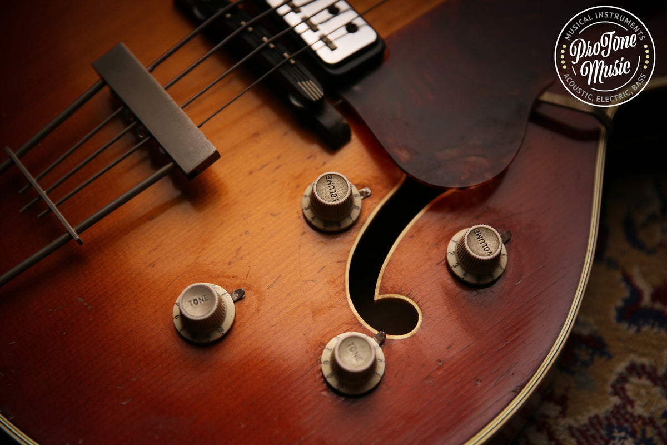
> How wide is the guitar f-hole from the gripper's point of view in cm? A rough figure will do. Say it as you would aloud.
Four centimetres
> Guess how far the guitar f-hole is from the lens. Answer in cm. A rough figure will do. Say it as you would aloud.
Thirty centimetres
